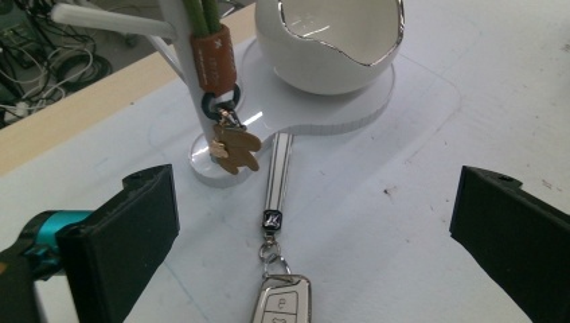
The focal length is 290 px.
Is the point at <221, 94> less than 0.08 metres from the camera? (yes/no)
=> No.
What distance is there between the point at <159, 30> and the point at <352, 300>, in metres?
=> Somewhere around 0.207 metres.
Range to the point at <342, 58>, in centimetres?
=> Maybe 22.5 centimetres.
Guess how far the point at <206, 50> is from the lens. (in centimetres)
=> Depth: 14.7 centimetres.
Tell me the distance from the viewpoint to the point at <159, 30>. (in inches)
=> Approximately 5.6 inches.
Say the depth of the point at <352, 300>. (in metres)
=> It's about 0.206 metres away.
